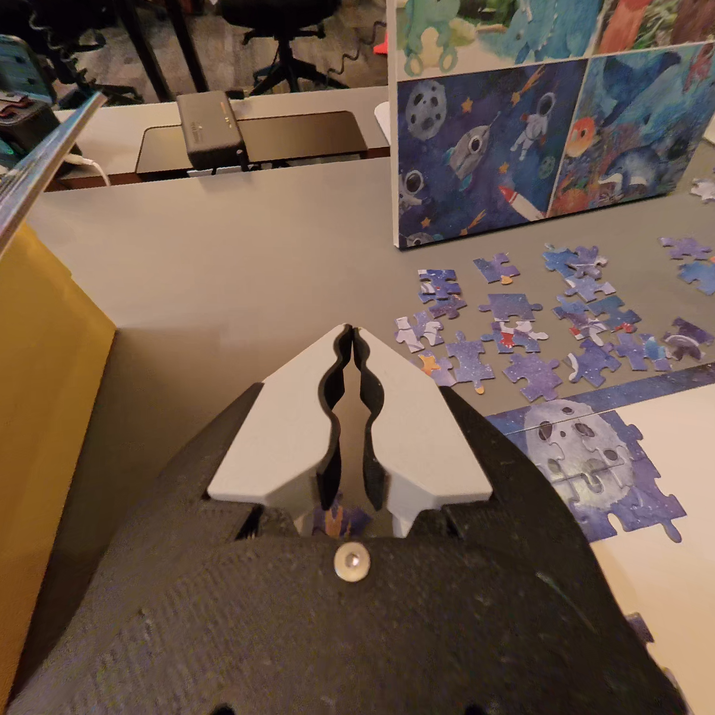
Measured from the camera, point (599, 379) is 8.1 inches away.
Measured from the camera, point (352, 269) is 10.1 inches away.
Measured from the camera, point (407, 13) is 7.0 inches away.
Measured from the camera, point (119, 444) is 7.2 inches away.
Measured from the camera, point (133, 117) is 14.9 inches away.
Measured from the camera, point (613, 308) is 9.3 inches away.
